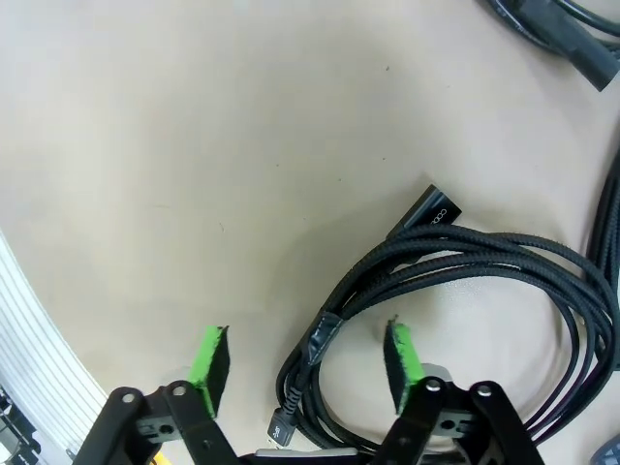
Operator: What is the range offset of pixel x=245, y=369 behind pixel x=125, y=85 (inches)? Tell me briefly.
Robot: The depth of pixel x=245, y=369 exceeds that of pixel x=125, y=85 by 1.5 in.
Operator: How far back is pixel x=94, y=221 relative to pixel x=98, y=42, as seen by the camera (inches)? Tell me briefly.
Robot: From the camera, pixel x=94, y=221 is more distant than pixel x=98, y=42 by 1.2 in.
Operator: Compute the depth of pixel x=501, y=285 in camera coordinates. Measure in inches. Tell me briefly.
Robot: The distance from the camera to pixel x=501, y=285 is 5.8 in.
Operator: At what distance from the camera does pixel x=545, y=284 appear (inches)? Tell me briefly.
Robot: Pixel x=545, y=284 has a depth from the camera of 4.8 in.
Operator: Compute the depth of pixel x=217, y=226 in camera coordinates. Measure in inches. Tell me briefly.
Robot: Measured from the camera, pixel x=217, y=226 is 6.1 in away.
